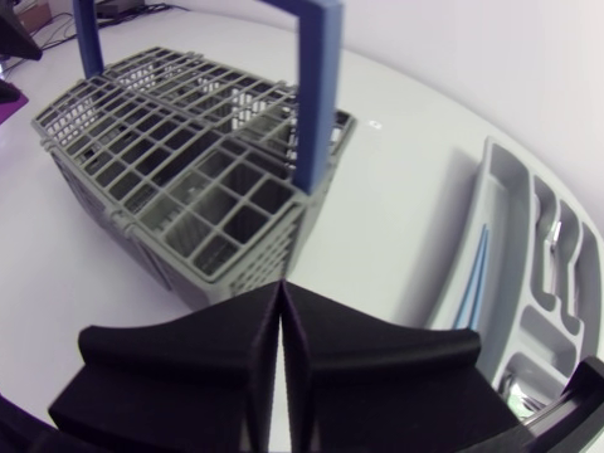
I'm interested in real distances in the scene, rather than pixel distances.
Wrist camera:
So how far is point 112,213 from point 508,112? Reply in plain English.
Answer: A straight line from point 112,213 to point 508,112 would be 0.695 meters long.
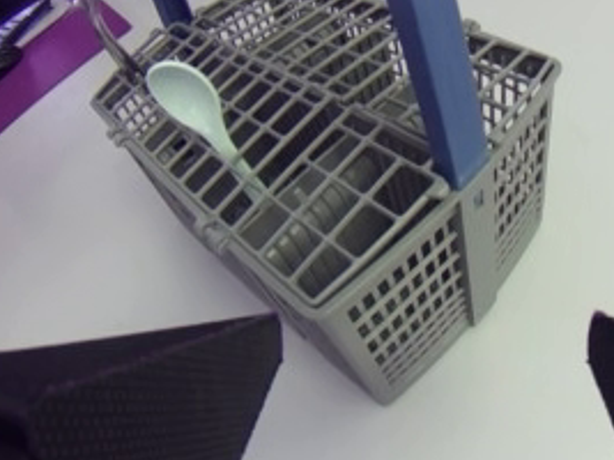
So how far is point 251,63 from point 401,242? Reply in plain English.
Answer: A straight line from point 251,63 to point 401,242 would be 0.131 meters long.
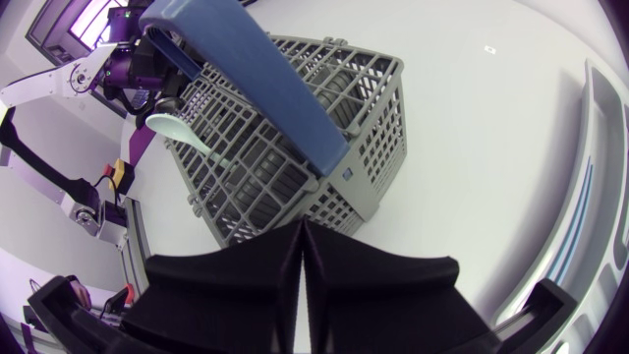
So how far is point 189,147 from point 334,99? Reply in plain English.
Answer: A straight line from point 189,147 to point 334,99 would be 0.129 meters long.
